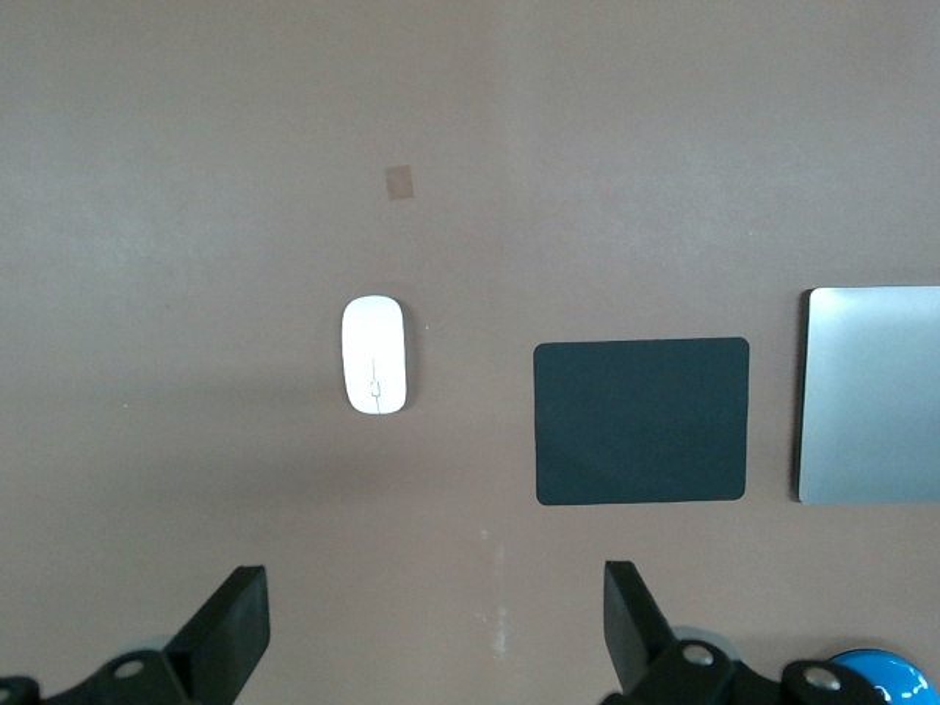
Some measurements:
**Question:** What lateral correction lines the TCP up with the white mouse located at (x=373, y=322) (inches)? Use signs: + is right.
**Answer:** -3

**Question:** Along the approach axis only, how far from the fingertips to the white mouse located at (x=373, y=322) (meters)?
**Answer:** 0.38

